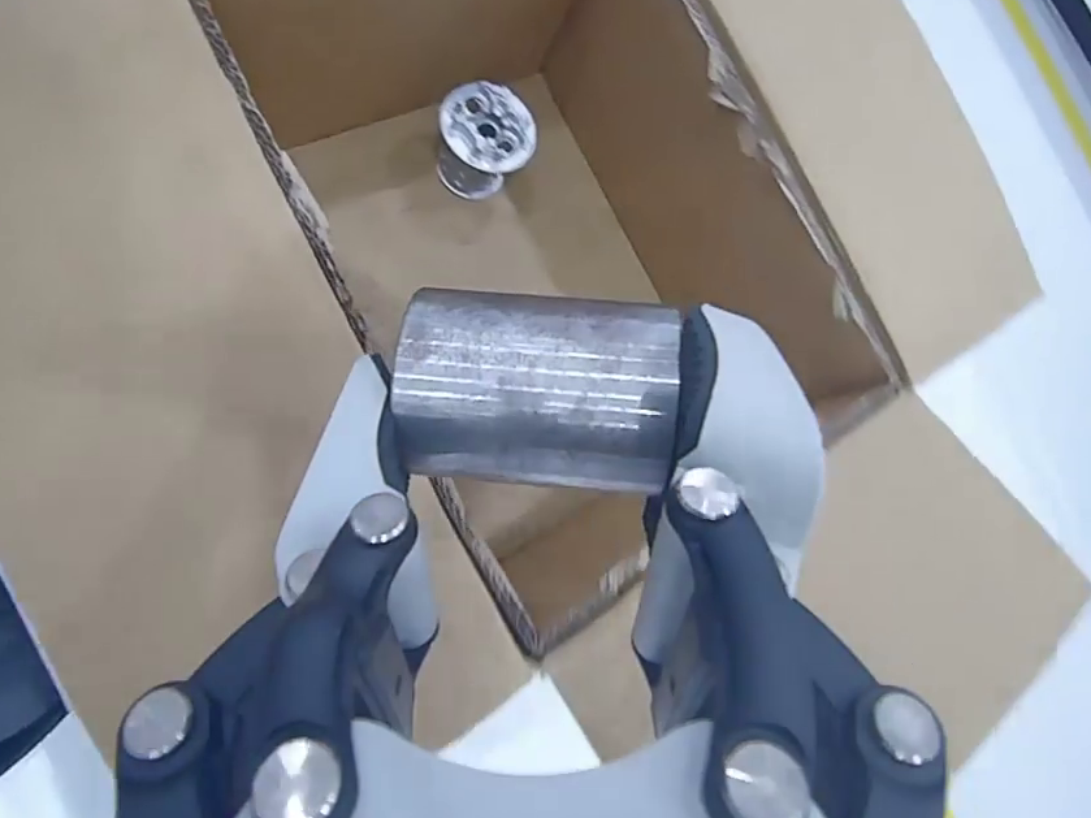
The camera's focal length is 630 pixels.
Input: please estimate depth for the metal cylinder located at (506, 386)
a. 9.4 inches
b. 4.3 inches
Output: b
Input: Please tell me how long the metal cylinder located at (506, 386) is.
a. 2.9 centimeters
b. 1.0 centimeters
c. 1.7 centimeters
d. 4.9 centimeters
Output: d
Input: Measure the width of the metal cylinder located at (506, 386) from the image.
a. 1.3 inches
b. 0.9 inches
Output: a
